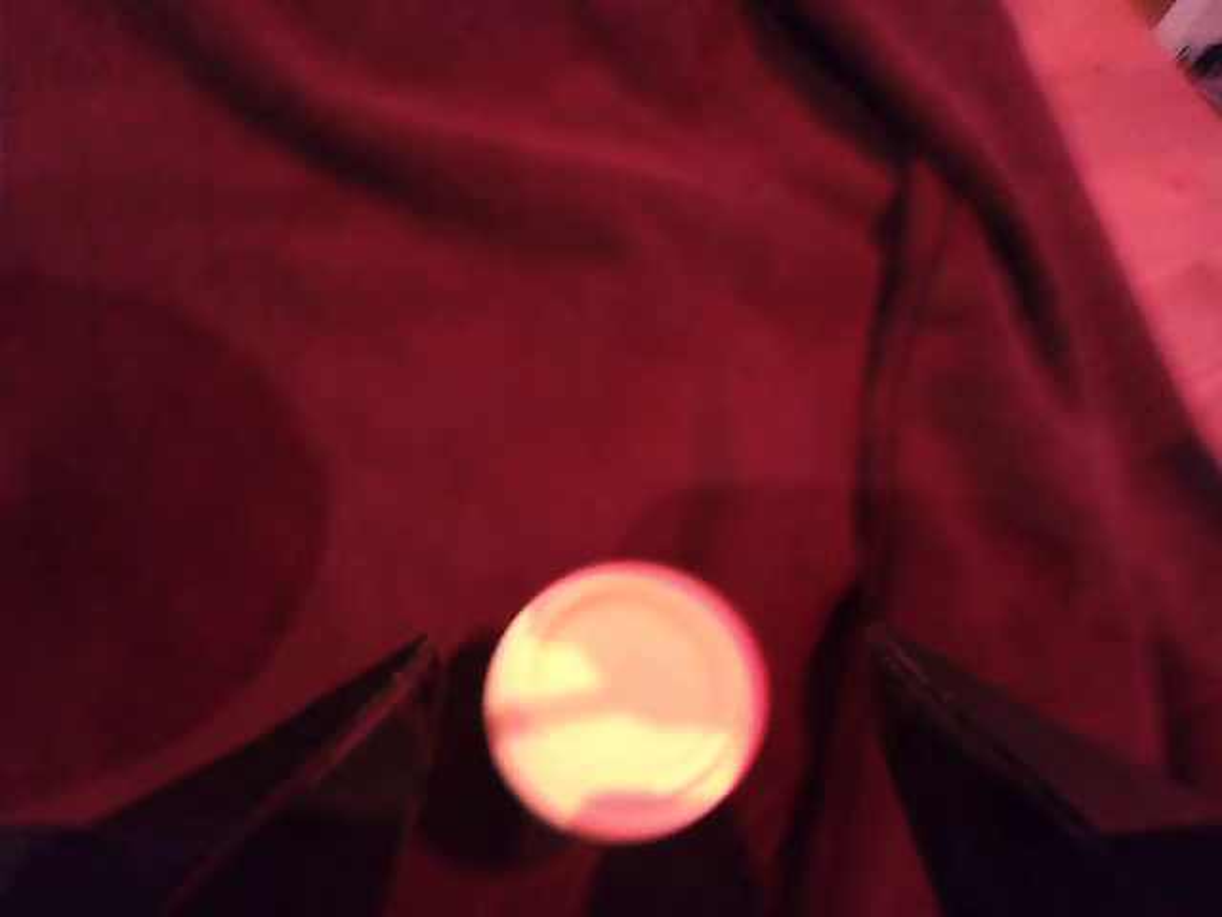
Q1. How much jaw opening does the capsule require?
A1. Best guess: 3.7 centimeters.

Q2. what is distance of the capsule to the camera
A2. About 11.2 centimeters.

